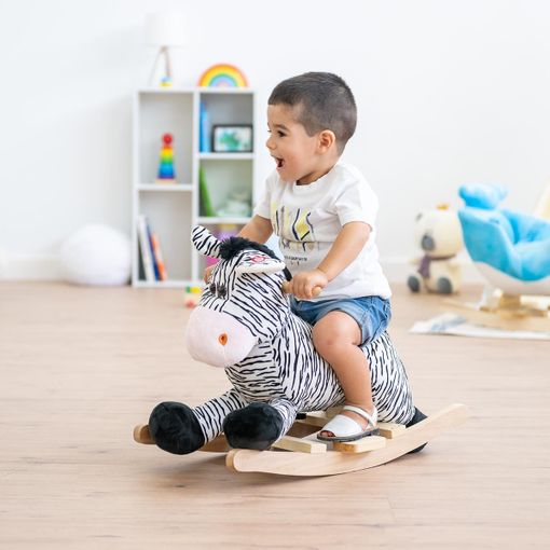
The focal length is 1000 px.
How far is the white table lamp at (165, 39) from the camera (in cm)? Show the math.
Edges: (164, 10), (167, 88)
Physical size ≈ 33.0 cm
Size in the image = √((167 − 164)² + (88 − 10)²) = 78 px
Distance from the camera = focal length × physical size ÷ size in the image = 1000 × 33.0 ÷ 78 = 423.1 cm
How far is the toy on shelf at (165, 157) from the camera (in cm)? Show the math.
Edges: (166, 132), (166, 181)
Physical size ≈ 21.6 cm
Size in the image = 181 − 132 = 49 px
Distance from the camera = focal length × physical size ÷ size in the image = 1000 × 21.6 ÷ 49 = 440.8 cm
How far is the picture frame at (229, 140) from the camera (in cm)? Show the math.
Edges: (211, 138), (253, 138)
Physical size ≈ 18.5 cm
Size in the image = 253 − 211 = 42 px
Distance from the camera = focal length × physical size ÷ size in the image = 1000 × 18.5 ÷ 42 = 440.5 cm
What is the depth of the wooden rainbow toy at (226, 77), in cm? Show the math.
Edges: (198, 80), (247, 81)
Physical size ≈ 21.8 cm
Size in the image = √((247 − 198)² + (81 − 80)²) = 49 px
Distance from the camera = focal length × physical size ÷ size in the image = 1000 × 21.8 ÷ 49 = 444.9 cm
